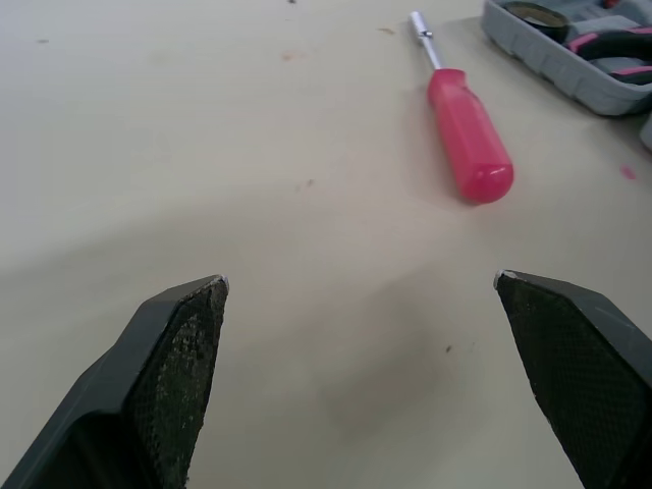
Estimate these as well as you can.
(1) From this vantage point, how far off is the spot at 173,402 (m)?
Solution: 0.067 metres
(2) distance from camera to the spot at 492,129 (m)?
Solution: 0.178 metres
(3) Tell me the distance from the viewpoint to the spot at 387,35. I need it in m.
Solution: 0.253 metres
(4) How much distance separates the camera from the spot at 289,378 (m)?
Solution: 0.111 metres
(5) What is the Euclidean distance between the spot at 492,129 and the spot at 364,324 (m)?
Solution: 0.111 metres
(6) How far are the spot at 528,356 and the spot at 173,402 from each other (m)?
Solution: 0.073 metres
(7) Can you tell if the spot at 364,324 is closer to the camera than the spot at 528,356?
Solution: no
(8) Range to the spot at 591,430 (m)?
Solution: 0.067 metres
